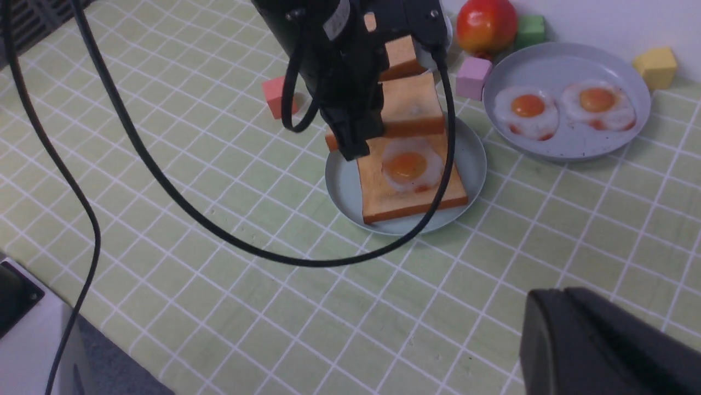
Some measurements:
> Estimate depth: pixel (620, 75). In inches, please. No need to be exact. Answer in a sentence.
It's 24 inches away.
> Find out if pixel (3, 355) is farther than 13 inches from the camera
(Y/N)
Y.
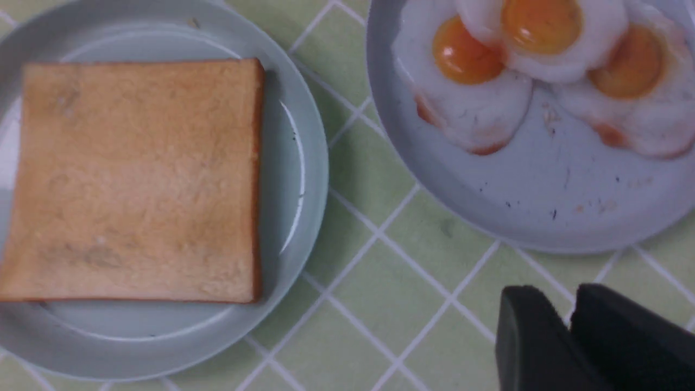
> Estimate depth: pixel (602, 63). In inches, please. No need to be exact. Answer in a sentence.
It's 10 inches away.
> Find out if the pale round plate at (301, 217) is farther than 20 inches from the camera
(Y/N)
N.
